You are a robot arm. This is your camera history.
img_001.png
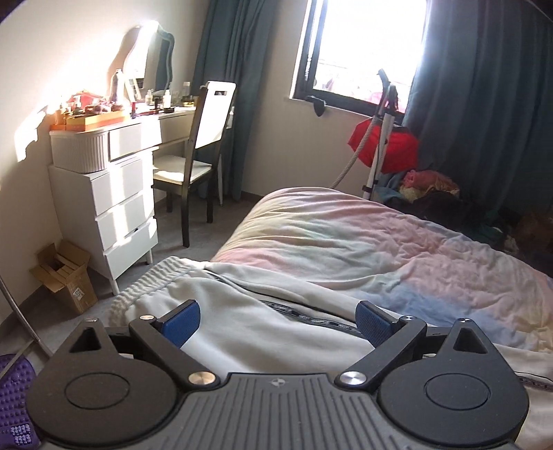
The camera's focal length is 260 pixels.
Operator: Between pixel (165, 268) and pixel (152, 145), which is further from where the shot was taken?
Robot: Pixel (152, 145).
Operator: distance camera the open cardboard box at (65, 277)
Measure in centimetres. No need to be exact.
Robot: 83 centimetres.
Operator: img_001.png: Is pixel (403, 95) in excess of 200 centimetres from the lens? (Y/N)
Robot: N.
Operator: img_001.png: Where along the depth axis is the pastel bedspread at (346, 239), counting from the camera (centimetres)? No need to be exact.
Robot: 58 centimetres.
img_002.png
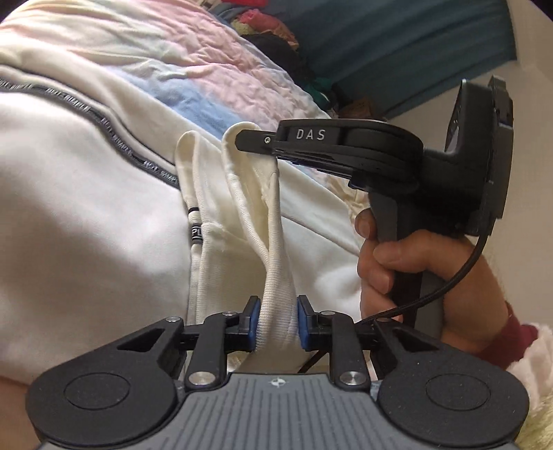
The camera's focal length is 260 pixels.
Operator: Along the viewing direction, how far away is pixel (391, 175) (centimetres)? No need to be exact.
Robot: 12 centimetres.
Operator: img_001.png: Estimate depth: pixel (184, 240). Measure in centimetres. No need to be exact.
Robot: 146 centimetres.
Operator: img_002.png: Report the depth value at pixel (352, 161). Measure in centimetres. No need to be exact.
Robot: 12 centimetres.
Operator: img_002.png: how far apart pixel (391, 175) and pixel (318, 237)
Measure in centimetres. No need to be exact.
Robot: 19 centimetres.
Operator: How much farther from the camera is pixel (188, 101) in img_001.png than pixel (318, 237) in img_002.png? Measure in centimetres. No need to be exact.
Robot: 105 centimetres.
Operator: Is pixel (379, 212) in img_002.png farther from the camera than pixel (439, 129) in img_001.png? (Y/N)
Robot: N.
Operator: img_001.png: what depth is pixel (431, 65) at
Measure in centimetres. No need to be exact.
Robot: 114 centimetres.
